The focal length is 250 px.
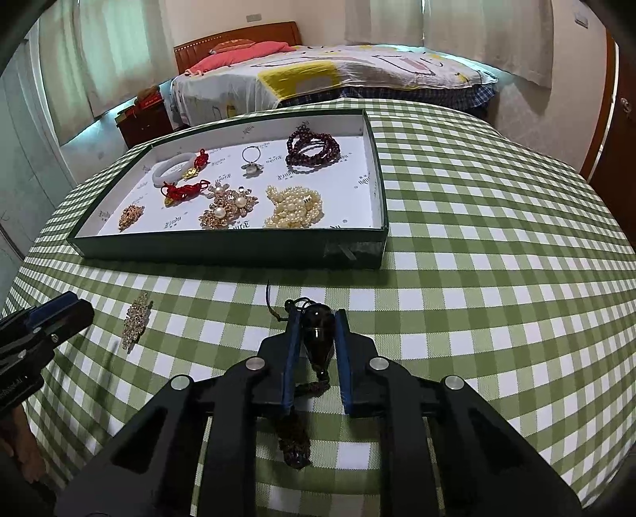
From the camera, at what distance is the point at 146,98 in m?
1.375

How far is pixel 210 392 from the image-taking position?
6.3cm

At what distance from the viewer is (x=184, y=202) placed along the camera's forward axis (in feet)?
0.733

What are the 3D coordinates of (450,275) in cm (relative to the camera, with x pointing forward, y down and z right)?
(14.2, 1.2, 8.7)

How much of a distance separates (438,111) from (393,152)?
0.927 feet

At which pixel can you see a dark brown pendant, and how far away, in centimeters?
(315, 338), 11.0 centimeters

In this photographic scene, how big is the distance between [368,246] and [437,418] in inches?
3.73

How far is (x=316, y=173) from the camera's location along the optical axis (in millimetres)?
225

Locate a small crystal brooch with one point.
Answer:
[137, 320]

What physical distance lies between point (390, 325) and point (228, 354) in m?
0.092

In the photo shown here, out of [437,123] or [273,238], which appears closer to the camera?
[273,238]

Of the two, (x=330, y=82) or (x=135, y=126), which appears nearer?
(x=330, y=82)

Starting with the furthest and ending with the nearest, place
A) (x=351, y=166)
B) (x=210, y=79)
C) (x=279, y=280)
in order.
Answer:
1. (x=210, y=79)
2. (x=351, y=166)
3. (x=279, y=280)

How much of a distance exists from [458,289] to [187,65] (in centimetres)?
265.2

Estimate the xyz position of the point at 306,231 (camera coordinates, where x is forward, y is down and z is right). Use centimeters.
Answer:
(12.7, -1.3, -0.6)

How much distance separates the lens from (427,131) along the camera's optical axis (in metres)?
0.280

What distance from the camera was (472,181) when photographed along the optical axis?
0.208 metres

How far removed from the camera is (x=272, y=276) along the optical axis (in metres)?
0.156

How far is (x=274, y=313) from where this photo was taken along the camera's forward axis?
13.8 centimetres

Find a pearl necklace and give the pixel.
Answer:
(294, 207)
